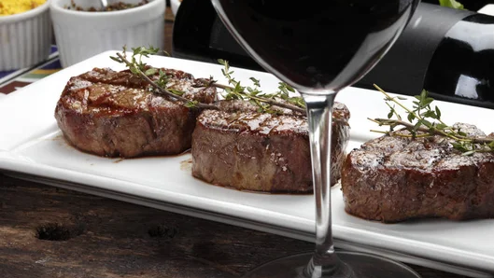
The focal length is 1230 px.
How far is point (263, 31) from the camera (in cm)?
44.0
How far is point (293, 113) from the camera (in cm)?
54.6
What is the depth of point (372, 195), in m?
0.50
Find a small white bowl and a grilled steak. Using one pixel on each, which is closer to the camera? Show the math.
Small white bowl: at (106, 23), depth ≈ 72.9 cm
Grilled steak: at (430, 179), depth ≈ 50.0 cm
Depths: 50.0 < 72.9
Closer to the camera: grilled steak
